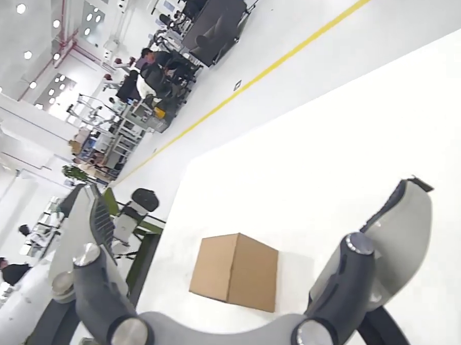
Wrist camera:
### the cardboard at column 234, row 267, width
(in inches)
Looks like 4.4 in.

### Compute the depth of the cardboard at column 234, row 267 in camera coordinates. (in inches)
Estimated at 11.7 in.

